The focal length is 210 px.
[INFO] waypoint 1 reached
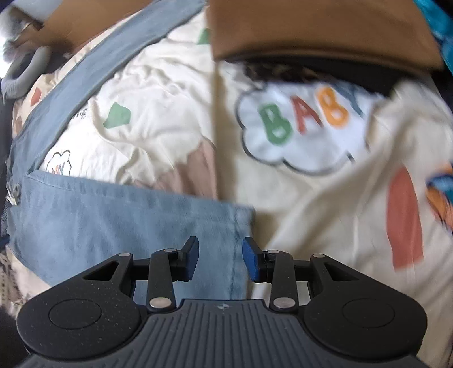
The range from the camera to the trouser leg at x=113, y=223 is 275 millimeters.
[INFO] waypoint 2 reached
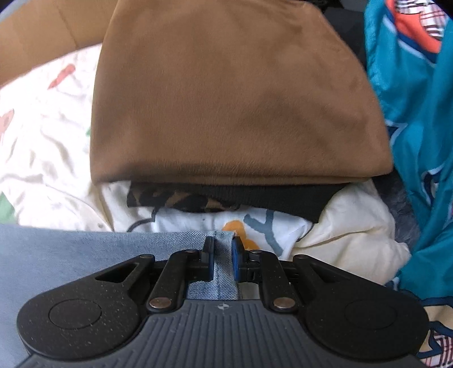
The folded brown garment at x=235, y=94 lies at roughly 145 millimeters from the camera.
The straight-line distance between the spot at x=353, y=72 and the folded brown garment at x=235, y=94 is 148 millimeters.
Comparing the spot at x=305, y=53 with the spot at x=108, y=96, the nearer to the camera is the spot at x=108, y=96.
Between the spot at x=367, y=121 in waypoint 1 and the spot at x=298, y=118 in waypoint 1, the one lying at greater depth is the spot at x=298, y=118 in waypoint 1.
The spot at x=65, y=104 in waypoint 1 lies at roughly 409 millimeters from the camera.
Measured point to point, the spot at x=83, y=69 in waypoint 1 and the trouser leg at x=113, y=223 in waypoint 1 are 481 millimeters apart.
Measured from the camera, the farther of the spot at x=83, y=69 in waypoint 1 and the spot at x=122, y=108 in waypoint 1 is the spot at x=83, y=69 in waypoint 1.
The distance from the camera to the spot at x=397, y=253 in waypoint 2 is 157 millimeters.
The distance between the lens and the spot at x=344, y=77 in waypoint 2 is 171 millimeters.
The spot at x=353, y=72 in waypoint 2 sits 170 millimeters from the camera.
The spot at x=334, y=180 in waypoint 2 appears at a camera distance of 174 millimeters.
